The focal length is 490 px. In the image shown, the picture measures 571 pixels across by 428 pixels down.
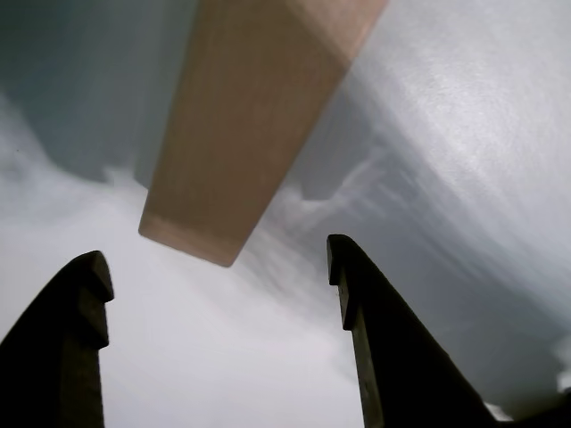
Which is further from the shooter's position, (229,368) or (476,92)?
(229,368)

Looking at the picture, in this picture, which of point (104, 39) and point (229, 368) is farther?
point (229, 368)

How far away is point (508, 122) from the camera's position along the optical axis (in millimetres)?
127

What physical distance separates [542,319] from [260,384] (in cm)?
11.0

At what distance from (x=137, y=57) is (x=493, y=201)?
4.38 inches

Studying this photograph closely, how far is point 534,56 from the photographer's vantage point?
4.65 inches

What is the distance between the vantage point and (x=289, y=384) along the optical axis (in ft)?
0.59

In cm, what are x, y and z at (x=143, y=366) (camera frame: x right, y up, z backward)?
(-7.4, -6.5, -18.1)

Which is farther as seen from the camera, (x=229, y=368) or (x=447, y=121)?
(x=229, y=368)

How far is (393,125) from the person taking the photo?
130 mm

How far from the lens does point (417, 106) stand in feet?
0.42

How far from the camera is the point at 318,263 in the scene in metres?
0.15

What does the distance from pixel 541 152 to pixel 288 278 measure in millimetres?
88

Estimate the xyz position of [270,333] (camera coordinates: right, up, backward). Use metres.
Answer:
(-0.017, -0.042, -0.165)

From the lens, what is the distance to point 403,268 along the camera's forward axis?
5.87 inches

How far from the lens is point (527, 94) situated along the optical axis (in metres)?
0.12

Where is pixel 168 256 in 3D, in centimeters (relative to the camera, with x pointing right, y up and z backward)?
(-5.0, -1.5, -15.3)

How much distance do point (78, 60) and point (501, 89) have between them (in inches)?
4.80

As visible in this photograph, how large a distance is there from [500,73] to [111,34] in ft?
0.35

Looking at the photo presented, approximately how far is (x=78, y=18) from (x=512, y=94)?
12.6cm

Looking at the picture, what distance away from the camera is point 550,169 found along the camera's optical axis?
0.13 meters
